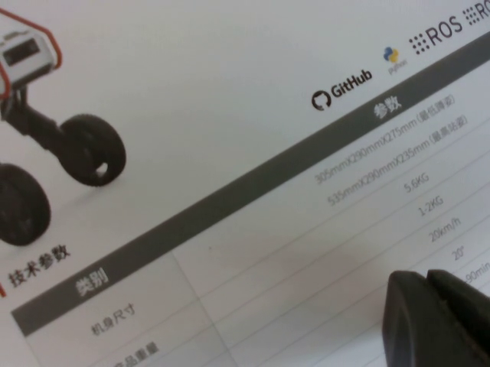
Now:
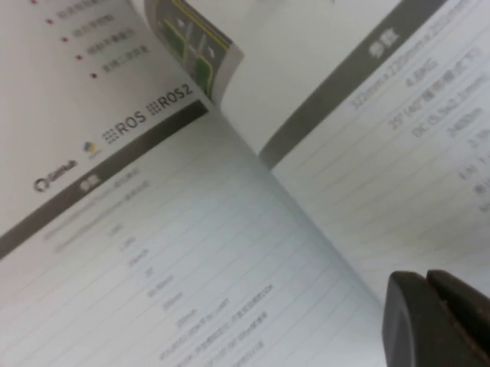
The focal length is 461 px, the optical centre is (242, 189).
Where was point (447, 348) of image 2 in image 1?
on the gripper
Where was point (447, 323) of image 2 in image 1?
on the gripper
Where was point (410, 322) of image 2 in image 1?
on the gripper
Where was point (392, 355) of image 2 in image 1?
on the gripper
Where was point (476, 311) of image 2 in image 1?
on the gripper
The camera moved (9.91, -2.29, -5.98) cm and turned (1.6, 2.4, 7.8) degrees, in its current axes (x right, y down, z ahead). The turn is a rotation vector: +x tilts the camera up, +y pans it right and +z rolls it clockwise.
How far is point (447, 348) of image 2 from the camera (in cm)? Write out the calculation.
In image 1: it moves with the camera, so can't triangulate
Depth by eye ≈ 7.7 cm
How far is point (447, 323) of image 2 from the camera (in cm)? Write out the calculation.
In image 1: it moves with the camera, so can't triangulate
Depth by eye ≈ 8.5 cm
